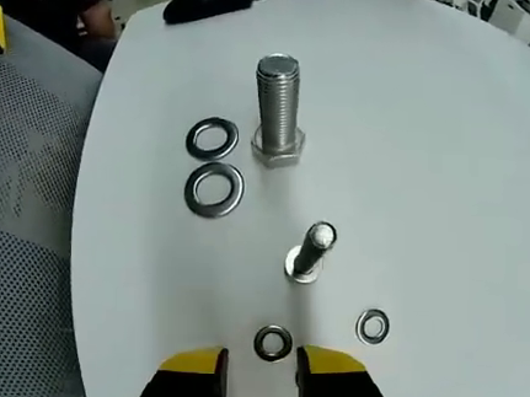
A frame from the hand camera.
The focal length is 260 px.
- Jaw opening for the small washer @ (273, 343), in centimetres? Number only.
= 2.0
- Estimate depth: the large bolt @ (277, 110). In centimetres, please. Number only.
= 11.1
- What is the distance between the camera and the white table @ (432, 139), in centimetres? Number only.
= 15.1
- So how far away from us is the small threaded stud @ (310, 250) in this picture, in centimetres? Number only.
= 8.5
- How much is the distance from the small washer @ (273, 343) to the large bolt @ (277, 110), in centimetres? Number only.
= 11.5
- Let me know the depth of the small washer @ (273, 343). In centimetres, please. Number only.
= 12.6
